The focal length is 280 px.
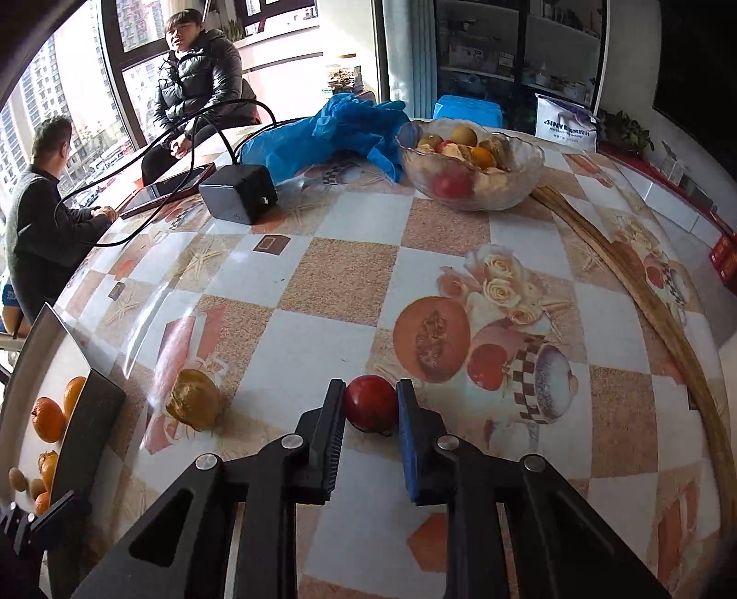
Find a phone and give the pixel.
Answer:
[166, 189]

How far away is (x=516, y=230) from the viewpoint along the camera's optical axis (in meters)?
0.200

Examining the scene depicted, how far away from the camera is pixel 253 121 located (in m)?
1.044

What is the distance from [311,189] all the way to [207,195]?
0.100 metres

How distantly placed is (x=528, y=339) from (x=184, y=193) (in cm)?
39.0

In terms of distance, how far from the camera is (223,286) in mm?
181

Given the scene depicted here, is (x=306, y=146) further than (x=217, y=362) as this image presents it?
Yes

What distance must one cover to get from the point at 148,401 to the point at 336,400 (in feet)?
0.431

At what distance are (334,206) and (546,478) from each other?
23.1 cm

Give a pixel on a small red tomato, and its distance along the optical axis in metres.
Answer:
(371,403), 0.109 metres

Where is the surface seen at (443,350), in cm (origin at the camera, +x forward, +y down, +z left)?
(14.4, 1.9, -3.7)

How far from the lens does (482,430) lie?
0.118m

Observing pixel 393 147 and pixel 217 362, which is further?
pixel 393 147

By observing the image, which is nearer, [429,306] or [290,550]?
[290,550]

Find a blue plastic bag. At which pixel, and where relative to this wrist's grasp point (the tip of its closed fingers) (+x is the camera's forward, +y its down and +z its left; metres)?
[341, 125], offset (0.108, -0.226, 0.032)

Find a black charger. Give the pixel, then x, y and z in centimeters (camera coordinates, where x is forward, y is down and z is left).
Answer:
(239,191), at (19.4, -9.8, 10.5)

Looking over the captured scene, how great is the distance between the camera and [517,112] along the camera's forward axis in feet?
3.698

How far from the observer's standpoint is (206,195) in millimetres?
214

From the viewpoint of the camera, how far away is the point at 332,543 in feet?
0.301

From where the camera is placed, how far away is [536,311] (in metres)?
0.154

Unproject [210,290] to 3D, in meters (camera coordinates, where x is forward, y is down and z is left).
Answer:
(0.180, -0.018, 0.116)

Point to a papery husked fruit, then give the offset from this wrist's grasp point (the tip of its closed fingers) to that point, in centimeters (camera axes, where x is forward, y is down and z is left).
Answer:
(193, 406), offset (-1.8, 0.7, 8.6)
